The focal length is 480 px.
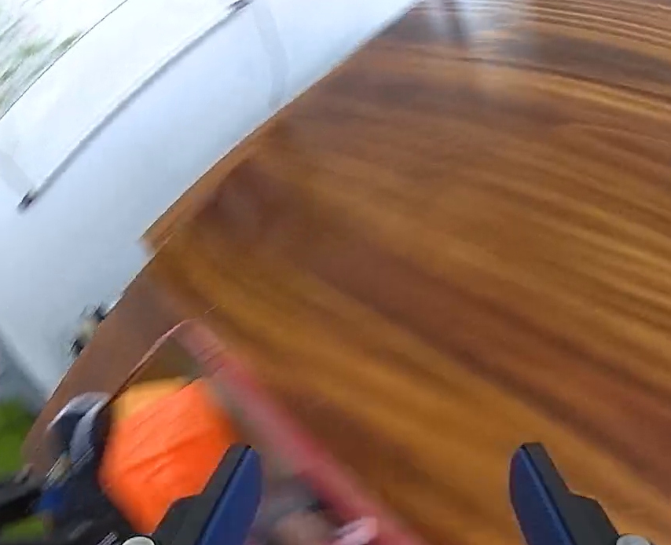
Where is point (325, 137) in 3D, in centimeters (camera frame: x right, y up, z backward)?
(-1.1, 12.6, -43.6)

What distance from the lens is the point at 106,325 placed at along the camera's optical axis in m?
0.427

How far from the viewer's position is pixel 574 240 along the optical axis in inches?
10.44

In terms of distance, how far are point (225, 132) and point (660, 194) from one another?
3.573ft

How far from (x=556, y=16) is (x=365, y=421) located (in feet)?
1.470

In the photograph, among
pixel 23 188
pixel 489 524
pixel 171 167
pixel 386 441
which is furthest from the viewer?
pixel 171 167

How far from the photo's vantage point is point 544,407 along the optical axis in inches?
8.61

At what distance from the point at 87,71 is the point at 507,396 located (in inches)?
42.48

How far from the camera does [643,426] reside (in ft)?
0.623

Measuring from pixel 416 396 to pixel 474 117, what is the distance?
237 millimetres

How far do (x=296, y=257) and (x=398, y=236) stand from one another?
0.260 ft

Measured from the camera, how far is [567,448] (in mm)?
201

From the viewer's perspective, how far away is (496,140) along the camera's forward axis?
1.122 feet

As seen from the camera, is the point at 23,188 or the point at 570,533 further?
the point at 23,188

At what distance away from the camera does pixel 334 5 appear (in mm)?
1162

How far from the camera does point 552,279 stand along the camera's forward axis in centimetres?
25.8

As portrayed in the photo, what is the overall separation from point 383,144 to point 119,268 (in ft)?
3.198

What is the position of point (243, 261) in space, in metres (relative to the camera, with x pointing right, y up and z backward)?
(-0.074, 0.009, -0.381)

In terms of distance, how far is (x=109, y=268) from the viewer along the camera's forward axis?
1.145 metres

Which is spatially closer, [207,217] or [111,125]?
[207,217]

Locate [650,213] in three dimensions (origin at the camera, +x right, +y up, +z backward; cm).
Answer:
(19.4, 4.2, -25.2)

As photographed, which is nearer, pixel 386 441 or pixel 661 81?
pixel 386 441

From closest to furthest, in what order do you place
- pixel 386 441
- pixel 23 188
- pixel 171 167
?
pixel 386 441, pixel 23 188, pixel 171 167
